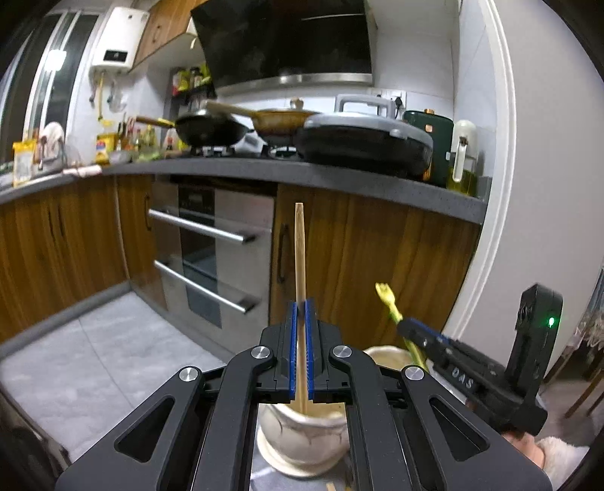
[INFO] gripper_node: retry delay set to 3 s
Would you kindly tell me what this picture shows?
It shows a kitchen seen from behind a black gripper, with a wooden stick between its jaws and a second black device holding a yellow utensil nearby.

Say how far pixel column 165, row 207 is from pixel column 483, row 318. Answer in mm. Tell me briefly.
Roughly 959 millimetres in a straight line.

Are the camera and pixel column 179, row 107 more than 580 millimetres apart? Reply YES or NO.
YES

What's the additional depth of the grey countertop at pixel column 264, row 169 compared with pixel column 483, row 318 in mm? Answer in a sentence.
It's 202 millimetres deeper.

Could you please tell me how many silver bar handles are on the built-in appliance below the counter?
There are two silver bar handles.

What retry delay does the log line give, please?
3 s

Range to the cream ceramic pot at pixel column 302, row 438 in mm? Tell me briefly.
About 125 millimetres from the camera.

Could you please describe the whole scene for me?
This is a kitchen with wood-grain cabinets, a dark grey worktop and a pale tiled floor, with cookware and bottles along the counter. In the foreground, black gripper jaws with blue pads are around a thin wooden stick above a whitish pot. On the right, a hand is by another black device that holds a yellow fork-like utensil.

